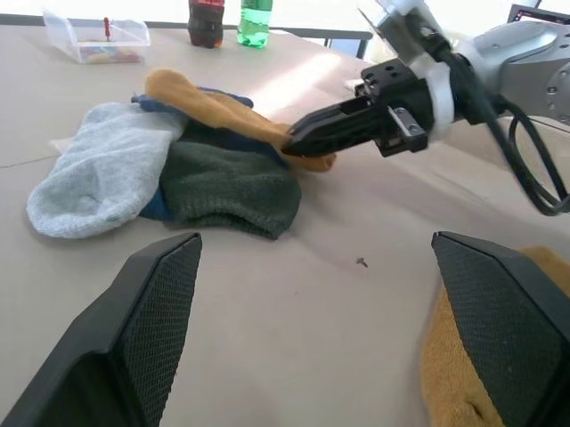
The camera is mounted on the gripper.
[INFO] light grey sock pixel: (98, 165)
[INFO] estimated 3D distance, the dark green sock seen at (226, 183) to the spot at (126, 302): 172 millimeters
